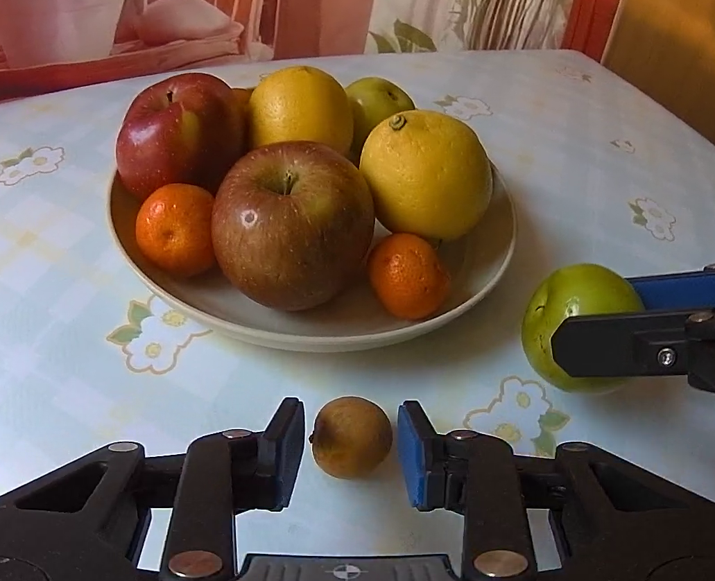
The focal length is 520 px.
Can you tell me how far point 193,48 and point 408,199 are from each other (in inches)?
14.84

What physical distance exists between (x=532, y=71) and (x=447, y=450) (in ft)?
1.53

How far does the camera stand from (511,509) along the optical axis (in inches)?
2.91

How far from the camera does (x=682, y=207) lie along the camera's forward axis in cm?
33.3

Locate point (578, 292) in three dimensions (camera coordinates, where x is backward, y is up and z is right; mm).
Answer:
(-159, -1, 72)

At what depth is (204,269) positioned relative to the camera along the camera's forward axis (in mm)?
209

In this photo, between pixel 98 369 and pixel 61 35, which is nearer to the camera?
pixel 98 369

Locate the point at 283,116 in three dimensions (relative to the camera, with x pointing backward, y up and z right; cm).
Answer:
(-23.1, 8.1, -3.4)

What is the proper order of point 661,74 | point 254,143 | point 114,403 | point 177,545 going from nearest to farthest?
point 177,545 < point 114,403 < point 254,143 < point 661,74

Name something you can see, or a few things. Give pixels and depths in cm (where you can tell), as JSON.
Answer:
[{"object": "fruit bowl", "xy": [467, 297]}, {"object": "small brown fruit", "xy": [350, 437], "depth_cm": 15.5}]

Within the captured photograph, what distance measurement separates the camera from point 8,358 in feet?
0.59

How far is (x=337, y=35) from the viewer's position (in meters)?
0.53

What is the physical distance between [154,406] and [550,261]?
8.16 inches

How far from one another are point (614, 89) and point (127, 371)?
20.68 inches

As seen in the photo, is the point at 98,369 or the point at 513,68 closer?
the point at 98,369

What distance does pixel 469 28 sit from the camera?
1.879ft

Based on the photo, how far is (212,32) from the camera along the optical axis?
1.495 ft

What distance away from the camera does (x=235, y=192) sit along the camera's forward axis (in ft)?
0.60
